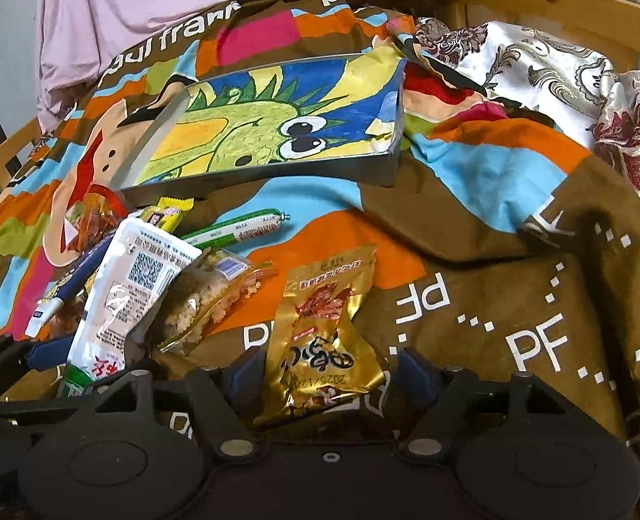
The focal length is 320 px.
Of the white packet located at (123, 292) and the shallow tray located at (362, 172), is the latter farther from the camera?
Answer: Yes
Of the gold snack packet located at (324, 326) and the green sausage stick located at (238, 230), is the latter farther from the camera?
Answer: Yes
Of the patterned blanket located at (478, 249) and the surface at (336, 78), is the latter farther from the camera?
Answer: Yes
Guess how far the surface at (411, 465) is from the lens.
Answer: 4.9 centimetres
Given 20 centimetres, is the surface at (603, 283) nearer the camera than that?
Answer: Yes
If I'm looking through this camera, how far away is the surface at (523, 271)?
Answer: 14.0 centimetres
